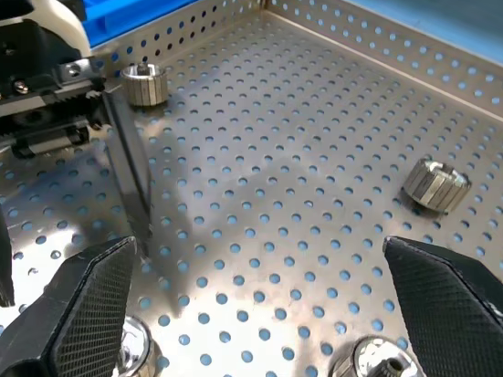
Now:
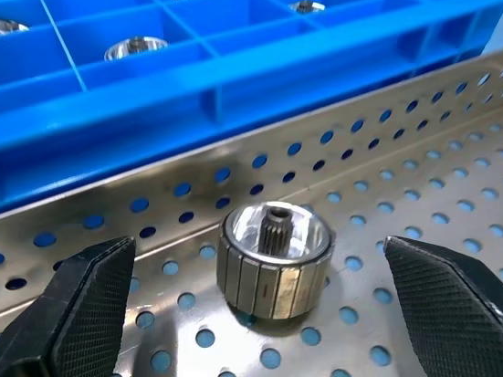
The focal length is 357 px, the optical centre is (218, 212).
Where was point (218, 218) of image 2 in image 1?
[117, 82]
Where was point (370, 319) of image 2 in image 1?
[188, 103]
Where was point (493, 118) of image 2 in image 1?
[239, 23]
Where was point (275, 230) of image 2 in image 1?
[142, 70]
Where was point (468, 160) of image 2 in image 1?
[227, 43]
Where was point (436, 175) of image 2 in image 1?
[213, 52]
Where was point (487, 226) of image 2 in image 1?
[233, 67]
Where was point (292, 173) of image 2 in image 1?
[146, 58]
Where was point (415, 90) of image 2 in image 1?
[190, 11]
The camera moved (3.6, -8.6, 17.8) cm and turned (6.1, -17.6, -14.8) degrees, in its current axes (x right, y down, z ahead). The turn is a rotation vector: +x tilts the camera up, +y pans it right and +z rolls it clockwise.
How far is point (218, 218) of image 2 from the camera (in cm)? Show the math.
Match in image 1: (117, 82)
Lens distortion: small
Without the rotation = (117, 82) rotated by (-6.1, 17.6, 14.8) degrees = (259, 120)
Disparity in y = 120 - 218 = -98 px
Pixels from centre = 120 - 212 = -92 px
Depth = (focal length * move down - pixels from centre * move ahead) / disparity = (357 * (-8.6) - (-92) * 17.8) / (-98) = (-3070.2 - (-1637.6)) / (-98) = -1432.6 / (-98) = 14.6 cm
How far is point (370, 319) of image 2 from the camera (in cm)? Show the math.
Match in image 1: (188, 103)
Lens distortion: small
Without the rotation = (188, 103) rotated by (-6.1, 17.6, 14.8) degrees = (322, 151)
Disparity in y = 151 - 319 = -168 px
Pixels from centre = 151 - 212 = -61 px
Depth = (focal length * move down - pixels from centre * move ahead) / disparity = (357 * (-8.6) - (-61) * 17.8) / (-168) = (-3070.2 - (-1085.8)) / (-168) = -1984.4 / (-168) = 11.8 cm
